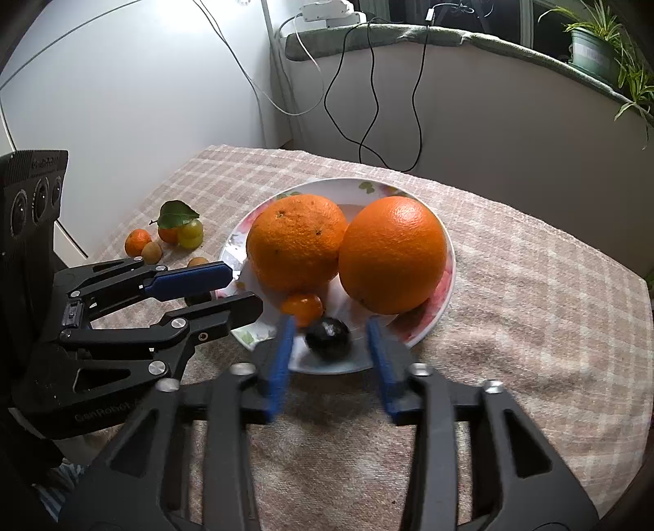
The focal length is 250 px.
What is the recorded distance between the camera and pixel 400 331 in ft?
0.457

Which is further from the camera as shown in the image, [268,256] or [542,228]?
[542,228]

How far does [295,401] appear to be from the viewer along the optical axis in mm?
140

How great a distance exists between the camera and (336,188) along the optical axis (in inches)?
9.17

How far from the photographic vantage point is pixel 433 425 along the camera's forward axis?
52mm

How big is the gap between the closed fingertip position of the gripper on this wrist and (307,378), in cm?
4.9

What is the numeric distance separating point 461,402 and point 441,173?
572 millimetres

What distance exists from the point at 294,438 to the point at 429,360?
0.099 meters

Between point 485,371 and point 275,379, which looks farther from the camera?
point 485,371

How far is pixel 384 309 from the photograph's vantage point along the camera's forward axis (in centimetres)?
13.4

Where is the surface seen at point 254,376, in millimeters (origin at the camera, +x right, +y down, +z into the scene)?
(-24, 39, 73)

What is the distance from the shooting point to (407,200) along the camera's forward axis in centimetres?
14.0

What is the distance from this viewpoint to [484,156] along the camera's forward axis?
0.431 m

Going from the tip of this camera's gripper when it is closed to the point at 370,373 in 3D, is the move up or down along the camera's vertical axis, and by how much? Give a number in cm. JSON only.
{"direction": "down", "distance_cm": 3.8}

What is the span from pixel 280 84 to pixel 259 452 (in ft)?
2.434

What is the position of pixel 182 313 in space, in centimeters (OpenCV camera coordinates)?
(-6.9, 2.6, 10.2)

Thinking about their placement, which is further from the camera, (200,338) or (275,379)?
(200,338)

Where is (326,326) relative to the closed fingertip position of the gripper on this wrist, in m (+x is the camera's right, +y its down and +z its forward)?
(-0.002, -0.003, -0.010)

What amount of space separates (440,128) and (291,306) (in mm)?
494

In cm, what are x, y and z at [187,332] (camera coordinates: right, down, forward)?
(-6.2, 3.3, 9.6)

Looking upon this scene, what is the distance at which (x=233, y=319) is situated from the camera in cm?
12.3

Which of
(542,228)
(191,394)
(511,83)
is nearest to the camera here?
(191,394)

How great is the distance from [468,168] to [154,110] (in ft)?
2.169

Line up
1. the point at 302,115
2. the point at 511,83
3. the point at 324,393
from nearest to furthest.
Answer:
the point at 324,393
the point at 511,83
the point at 302,115

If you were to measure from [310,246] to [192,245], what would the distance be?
17.0 cm

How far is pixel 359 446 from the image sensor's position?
11.8 centimetres

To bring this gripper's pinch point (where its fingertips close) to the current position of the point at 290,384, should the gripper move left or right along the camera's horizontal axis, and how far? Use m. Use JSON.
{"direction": "left", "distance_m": 0.026}
